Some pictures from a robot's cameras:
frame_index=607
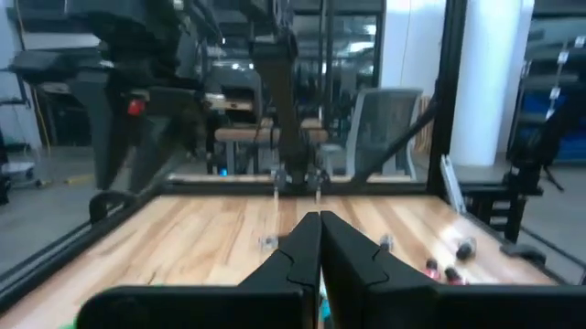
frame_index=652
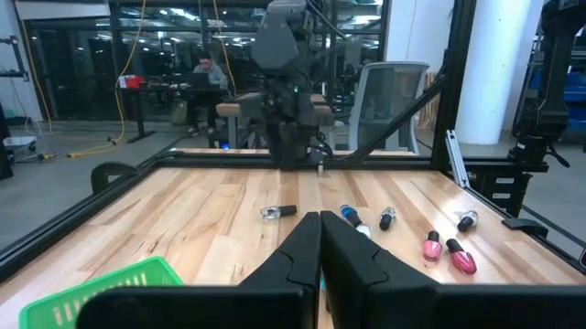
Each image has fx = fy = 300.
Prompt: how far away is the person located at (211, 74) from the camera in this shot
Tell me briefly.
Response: About 11.6 feet.

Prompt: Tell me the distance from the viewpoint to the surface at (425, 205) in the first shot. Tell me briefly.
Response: 2.4 feet from the camera.

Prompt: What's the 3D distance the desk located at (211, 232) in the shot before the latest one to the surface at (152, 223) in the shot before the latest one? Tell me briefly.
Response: I get 0.4 feet.

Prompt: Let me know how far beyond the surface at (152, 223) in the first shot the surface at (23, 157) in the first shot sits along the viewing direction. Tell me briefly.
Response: The surface at (23, 157) in the first shot is farther by 10.0 feet.

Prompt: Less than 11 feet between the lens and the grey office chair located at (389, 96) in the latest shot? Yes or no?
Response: yes

